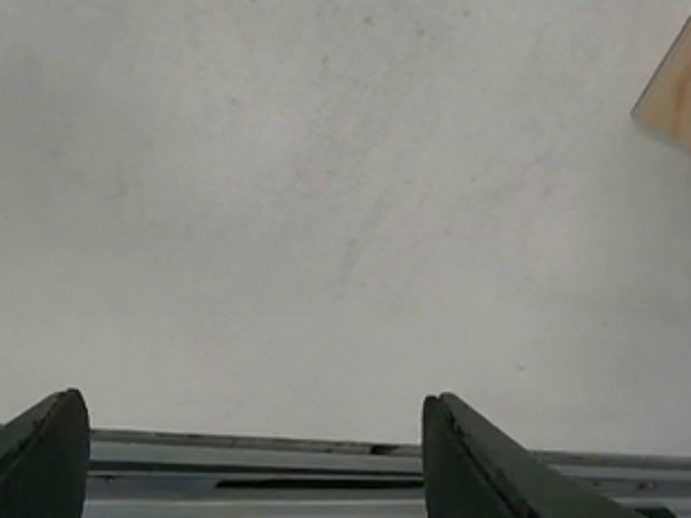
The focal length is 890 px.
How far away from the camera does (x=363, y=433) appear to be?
1.462 ft

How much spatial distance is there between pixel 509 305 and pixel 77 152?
0.782 feet

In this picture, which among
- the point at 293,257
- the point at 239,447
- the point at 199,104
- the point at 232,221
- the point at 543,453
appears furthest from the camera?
the point at 543,453

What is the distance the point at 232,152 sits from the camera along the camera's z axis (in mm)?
320

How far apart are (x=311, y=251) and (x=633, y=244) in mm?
193

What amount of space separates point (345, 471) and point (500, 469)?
1.205 ft

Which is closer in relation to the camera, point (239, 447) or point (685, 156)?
point (239, 447)

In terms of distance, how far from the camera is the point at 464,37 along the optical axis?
1.126 feet

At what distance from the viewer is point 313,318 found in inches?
15.19

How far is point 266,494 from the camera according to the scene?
1.450 feet

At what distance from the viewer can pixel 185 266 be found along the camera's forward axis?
0.337m

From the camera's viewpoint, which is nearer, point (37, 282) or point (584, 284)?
point (37, 282)

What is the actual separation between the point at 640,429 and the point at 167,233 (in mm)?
387

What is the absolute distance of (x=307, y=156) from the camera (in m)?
0.338

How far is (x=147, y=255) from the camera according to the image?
0.326 m

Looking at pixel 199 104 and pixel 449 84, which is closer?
pixel 199 104

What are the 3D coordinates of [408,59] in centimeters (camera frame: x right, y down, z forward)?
(2.3, -7.4, 33.6)

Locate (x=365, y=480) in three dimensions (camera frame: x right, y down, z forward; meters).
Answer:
(0.011, 0.121, 0.478)

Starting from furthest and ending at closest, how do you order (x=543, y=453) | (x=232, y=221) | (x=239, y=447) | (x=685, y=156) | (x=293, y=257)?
(x=543, y=453)
(x=685, y=156)
(x=239, y=447)
(x=293, y=257)
(x=232, y=221)

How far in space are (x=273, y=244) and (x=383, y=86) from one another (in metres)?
0.074

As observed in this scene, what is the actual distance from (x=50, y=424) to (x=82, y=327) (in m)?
0.214

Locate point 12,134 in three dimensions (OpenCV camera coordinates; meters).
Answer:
(-0.105, -0.040, 0.276)

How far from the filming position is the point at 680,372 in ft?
1.866
